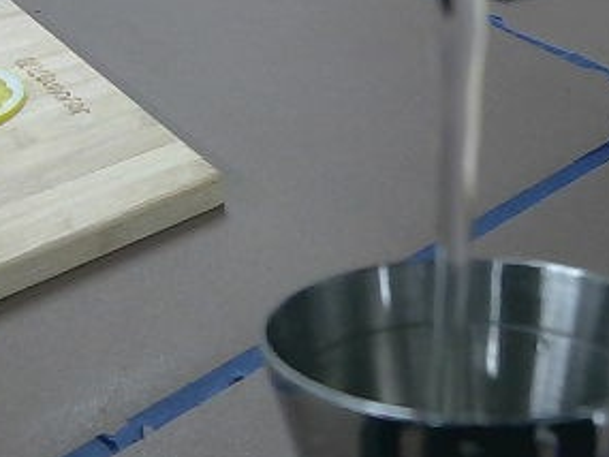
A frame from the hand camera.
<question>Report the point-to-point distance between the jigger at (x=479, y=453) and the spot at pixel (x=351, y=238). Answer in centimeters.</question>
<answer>34.1</answer>
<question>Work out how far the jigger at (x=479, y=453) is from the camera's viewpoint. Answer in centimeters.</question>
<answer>9.5</answer>
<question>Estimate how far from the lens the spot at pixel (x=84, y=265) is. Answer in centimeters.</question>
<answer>42.3</answer>
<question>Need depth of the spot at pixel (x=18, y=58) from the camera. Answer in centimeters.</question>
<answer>53.0</answer>
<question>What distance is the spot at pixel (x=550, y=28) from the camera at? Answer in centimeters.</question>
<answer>59.6</answer>
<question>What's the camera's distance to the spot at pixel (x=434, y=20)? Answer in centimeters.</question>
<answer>60.7</answer>
